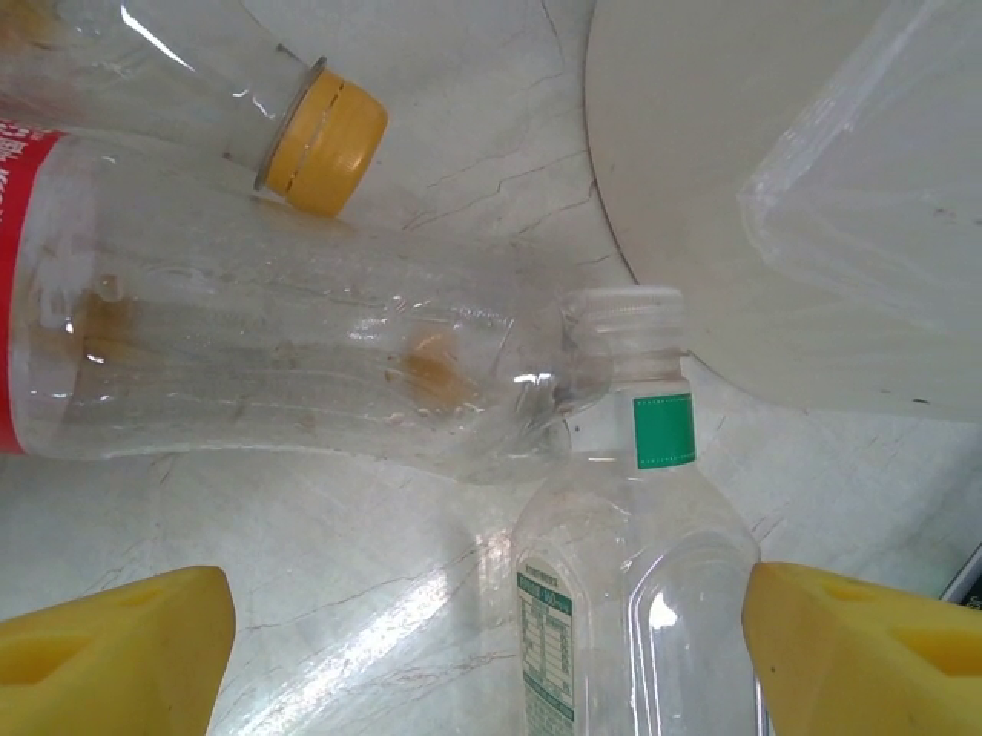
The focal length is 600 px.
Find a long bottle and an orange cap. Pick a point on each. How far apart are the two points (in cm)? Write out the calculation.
Long bottle: pixel (186, 315), depth ~ 10.9 cm
Orange cap: pixel (332, 137), depth ~ 12.5 cm
Difference across the image ~ 4.5 cm
Depth difference = 12.5 - 10.9 = 1.6 cm
Straight-line distance = sqrt(difference across the image**2 + depth difference**2) = sqrt(4.5**2 + 1.6**2) = 4.8 cm
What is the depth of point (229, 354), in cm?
11.5
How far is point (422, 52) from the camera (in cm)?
18.2
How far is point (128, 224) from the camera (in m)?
0.104
